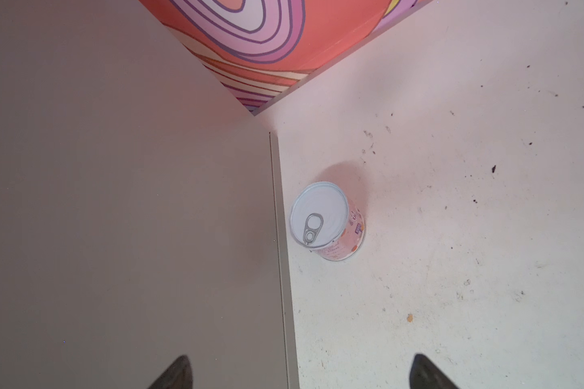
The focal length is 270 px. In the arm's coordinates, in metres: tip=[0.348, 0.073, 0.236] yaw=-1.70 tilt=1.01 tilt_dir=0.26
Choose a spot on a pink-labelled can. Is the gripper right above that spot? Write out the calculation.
Pink-labelled can: at (326, 222)
Where the gripper would land: (411, 355)
Gap right in the image ≈ -0.056 m
Gap up in the image ≈ 0.124 m
Image right, in the arm's axes = (cos(yaw), sin(yaw)) = (cos(-1.70), sin(-1.70)) = (-0.129, -0.992)
Image up, in the arm's axes = (-sin(yaw), cos(yaw)) = (0.992, -0.129)
Move = gap right × image right + gap up × image up = -0.056 × (-0.129, -0.992) + 0.124 × (0.992, -0.129) = (0.130, 0.040) m
Target = tip + move = (0.348, 0.073) + (0.130, 0.040) = (0.478, 0.113) m
Distance to move = √(0.130² + 0.040²) = 0.136 m
Lined up (within 0.02 m)? 0.136 ≥ 0.02, so no
